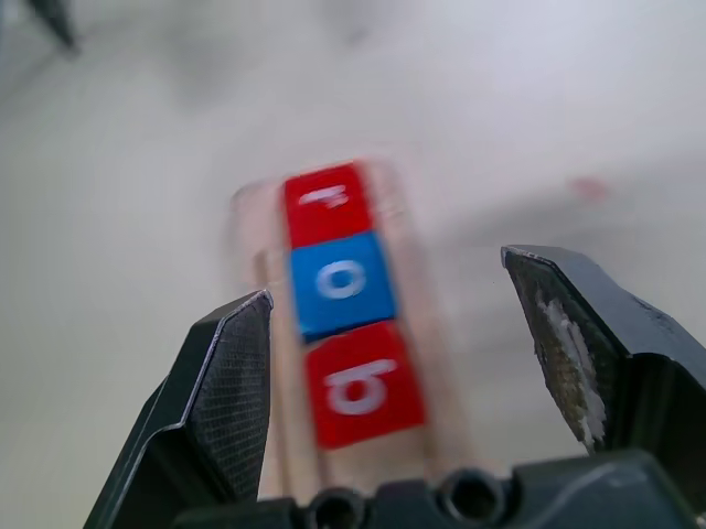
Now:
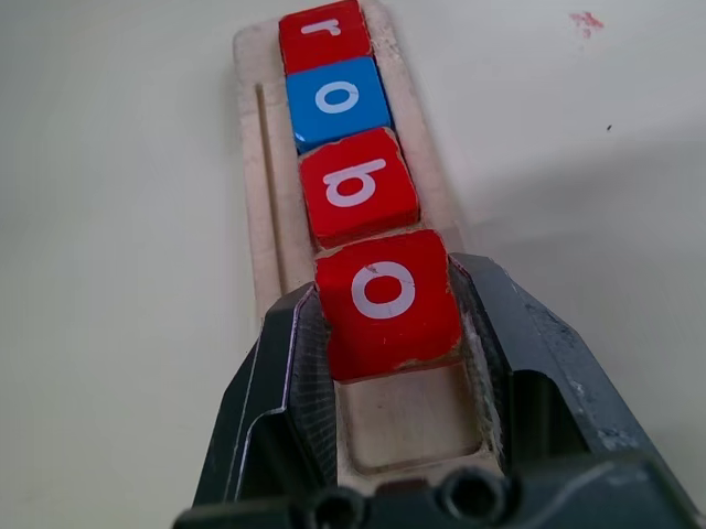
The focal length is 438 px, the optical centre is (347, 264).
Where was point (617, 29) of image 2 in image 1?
[621, 196]
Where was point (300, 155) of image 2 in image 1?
[304, 345]
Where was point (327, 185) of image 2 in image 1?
[331, 387]
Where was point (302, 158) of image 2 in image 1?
[306, 350]
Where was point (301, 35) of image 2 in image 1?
[307, 203]
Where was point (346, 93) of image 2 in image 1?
[352, 274]
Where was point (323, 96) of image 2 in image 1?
[327, 277]
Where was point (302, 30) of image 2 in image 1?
[308, 196]
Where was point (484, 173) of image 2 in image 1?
[494, 365]
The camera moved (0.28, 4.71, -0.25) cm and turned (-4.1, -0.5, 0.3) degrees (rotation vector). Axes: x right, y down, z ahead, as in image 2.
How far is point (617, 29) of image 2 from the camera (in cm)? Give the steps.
Match in image 1: (621, 196)
Lens distortion: small
Without the rotation = (621, 196) rotated by (4.1, 0.5, -0.3) degrees = (630, 162)
Disparity in y = 162 - 29 = 133 px
Pixels from centre = 162 - 264 = -102 px
Depth = (focal length * move down - pixels from centre * move ahead) / disparity = (438 * 4.71 - (-102) * (-0.25)) / 133 = (2062.98 - 25.5) / 133 = 2037.48 / 133 = 15.3 cm
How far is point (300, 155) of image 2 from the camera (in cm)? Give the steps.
Match in image 1: (304, 345)
Lens distortion: small
Without the rotation = (304, 345) rotated by (4.1, 0.5, -0.3) degrees = (309, 313)
Disparity in y = 313 - 155 = 158 px
Pixels from centre = 313 - 264 = 49 px
Depth = (focal length * move down - pixels from centre * move ahead) / disparity = (438 * 4.71 - 49 * (-0.25)) / 158 = (2062.98 - (-12.25)) / 158 = 2075.23 / 158 = 13.1 cm
